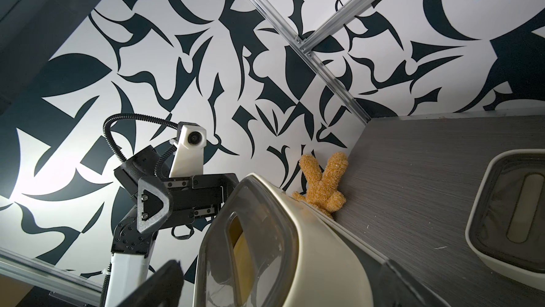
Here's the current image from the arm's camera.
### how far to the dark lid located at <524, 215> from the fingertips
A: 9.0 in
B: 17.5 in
B: 17.5 in

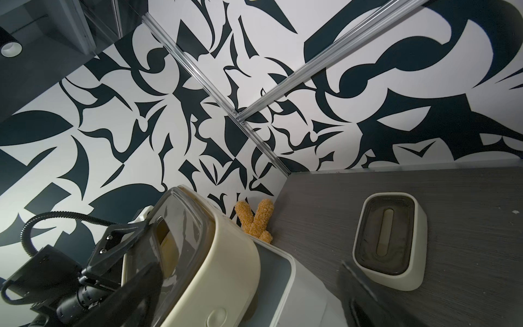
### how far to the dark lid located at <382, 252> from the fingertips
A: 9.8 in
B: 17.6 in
B: 17.6 in

